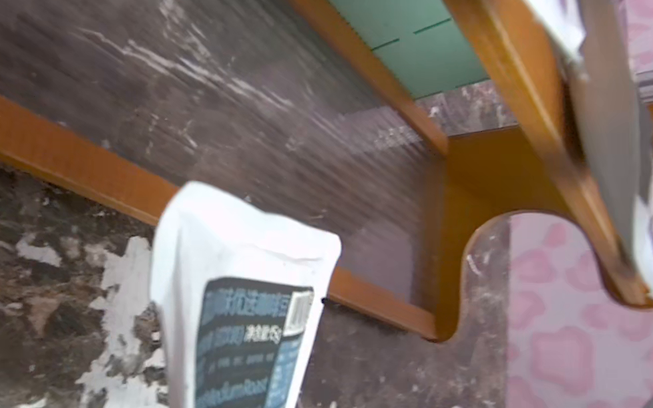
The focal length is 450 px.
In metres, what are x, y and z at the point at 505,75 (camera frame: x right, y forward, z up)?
(0.048, 0.152, 0.035)

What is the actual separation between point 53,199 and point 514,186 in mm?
399

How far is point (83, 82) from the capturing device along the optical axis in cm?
18.7

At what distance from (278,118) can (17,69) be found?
17.7 cm

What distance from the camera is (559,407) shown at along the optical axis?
76.2 centimetres

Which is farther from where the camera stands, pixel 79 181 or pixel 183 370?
pixel 79 181

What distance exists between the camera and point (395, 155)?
1.463ft

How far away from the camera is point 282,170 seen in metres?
0.311

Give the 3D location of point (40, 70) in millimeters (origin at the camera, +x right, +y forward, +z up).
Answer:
(-123, 170, 55)

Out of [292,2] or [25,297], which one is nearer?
[25,297]

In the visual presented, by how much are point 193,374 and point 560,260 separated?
32.49 inches

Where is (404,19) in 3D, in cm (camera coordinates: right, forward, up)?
(4.8, 34.3, 11.9)

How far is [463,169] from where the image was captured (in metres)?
0.491

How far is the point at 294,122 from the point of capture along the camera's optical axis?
32.5 cm

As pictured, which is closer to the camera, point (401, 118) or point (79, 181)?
point (79, 181)

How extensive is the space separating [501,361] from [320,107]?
484mm

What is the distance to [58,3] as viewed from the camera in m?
0.179

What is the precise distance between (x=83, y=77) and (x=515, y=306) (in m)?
0.778

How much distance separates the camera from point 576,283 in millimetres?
804

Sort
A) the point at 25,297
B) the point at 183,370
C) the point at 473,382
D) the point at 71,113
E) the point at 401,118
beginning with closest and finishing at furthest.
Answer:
the point at 183,370
the point at 25,297
the point at 71,113
the point at 401,118
the point at 473,382

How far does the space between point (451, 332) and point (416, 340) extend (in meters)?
0.039

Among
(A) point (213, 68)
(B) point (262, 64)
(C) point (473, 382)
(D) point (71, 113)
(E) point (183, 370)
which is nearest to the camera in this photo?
(E) point (183, 370)

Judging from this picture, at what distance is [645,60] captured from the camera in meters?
0.788
